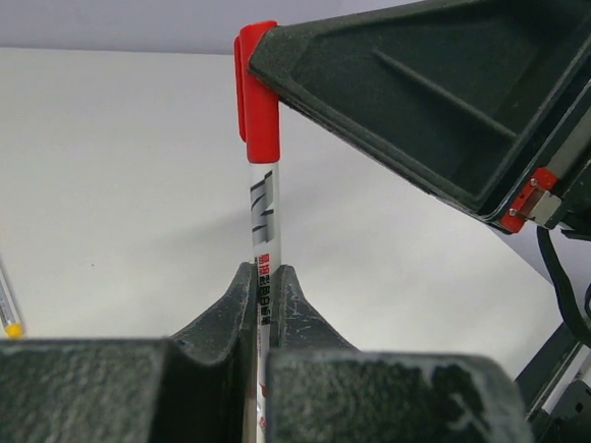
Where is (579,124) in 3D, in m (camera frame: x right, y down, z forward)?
(0.081, -0.028, 0.114)

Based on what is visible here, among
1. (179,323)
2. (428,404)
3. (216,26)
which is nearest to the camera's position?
(428,404)

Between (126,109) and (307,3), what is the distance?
445mm

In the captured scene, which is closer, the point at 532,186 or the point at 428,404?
the point at 428,404

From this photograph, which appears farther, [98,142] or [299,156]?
[299,156]

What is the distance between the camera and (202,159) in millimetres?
512

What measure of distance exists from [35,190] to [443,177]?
15.87 inches

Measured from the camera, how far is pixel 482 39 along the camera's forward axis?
0.385 feet

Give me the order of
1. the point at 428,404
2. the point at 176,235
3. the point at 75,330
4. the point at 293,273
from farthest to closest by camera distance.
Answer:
the point at 176,235 > the point at 75,330 > the point at 293,273 > the point at 428,404

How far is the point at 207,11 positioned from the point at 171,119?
245 millimetres

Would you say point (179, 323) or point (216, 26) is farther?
point (216, 26)

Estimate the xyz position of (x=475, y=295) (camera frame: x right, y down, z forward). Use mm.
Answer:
(234, 97, 519)

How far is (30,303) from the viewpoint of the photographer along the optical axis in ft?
1.021

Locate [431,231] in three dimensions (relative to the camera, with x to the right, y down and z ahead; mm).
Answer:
(198, 15, 584)

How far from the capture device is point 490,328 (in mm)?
486

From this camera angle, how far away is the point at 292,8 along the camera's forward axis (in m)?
0.766

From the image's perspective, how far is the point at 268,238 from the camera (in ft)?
0.448

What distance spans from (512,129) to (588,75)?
0.024m

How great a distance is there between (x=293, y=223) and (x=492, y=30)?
1.252 ft

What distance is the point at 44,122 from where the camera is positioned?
0.456 m

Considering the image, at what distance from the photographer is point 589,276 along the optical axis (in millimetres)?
595

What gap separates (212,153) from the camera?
1.737ft

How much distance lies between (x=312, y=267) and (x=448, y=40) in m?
0.350
